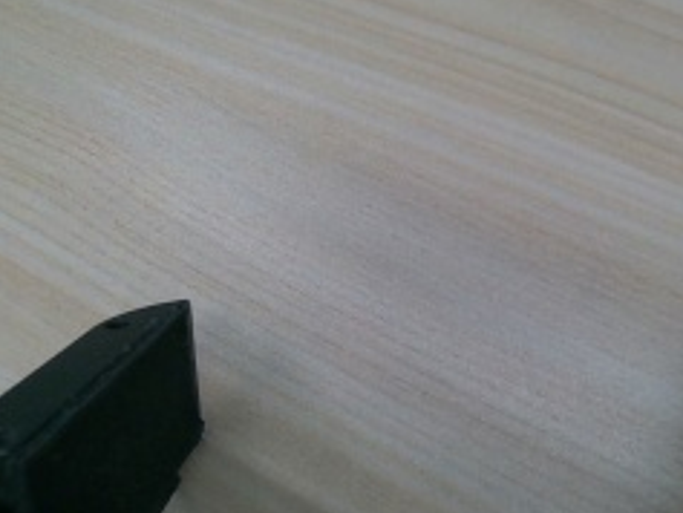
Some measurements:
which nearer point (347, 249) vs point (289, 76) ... point (347, 249)
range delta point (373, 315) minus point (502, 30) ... -3.0 centimetres
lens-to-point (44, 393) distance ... 6.5 centimetres
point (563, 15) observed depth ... 14.0 centimetres
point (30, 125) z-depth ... 13.6 centimetres
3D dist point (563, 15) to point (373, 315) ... 8.6 centimetres
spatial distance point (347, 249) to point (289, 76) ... 4.4 centimetres
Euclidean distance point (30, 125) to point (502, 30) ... 10.2 centimetres
